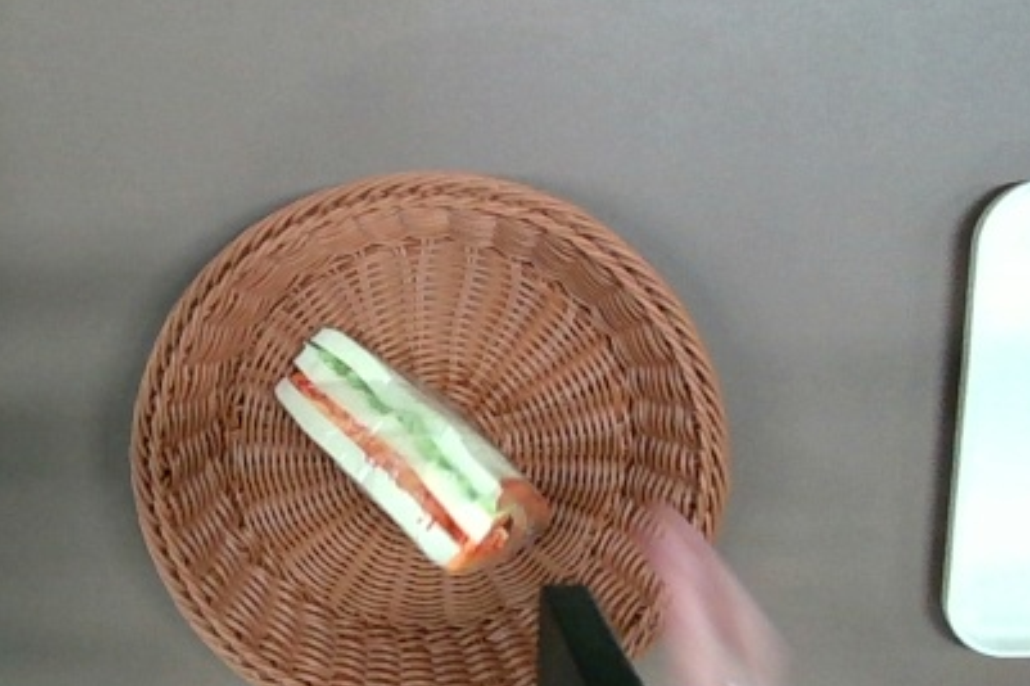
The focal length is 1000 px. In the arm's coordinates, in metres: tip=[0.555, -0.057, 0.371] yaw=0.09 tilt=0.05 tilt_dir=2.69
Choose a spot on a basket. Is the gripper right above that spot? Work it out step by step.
Basket: pixel (489, 289)
Where the gripper would land: (374, 273)
Offset right in the picture ≈ 0.059 m
Offset up in the picture ≈ -0.009 m
Picture right, in the arm's axes = (cos(yaw), sin(yaw)) = (cos(0.09), sin(0.09)) = (0.996, 0.090)
Picture up, in the arm's axes = (-sin(yaw), cos(yaw)) = (-0.090, 0.996)
Move = offset right × picture right + offset up × picture up = 0.059 × (0.996, 0.090) + (-0.009) × (-0.090, 0.996) = (0.060, -0.004) m
Target = tip + move = (0.555, -0.057) + (0.060, -0.004) = (0.615, -0.061) m
Distance to move = √(0.060² + (-0.004)²) = 0.060 m
Lined up (within 0.02 m)? 0.060 ≥ 0.02, so no
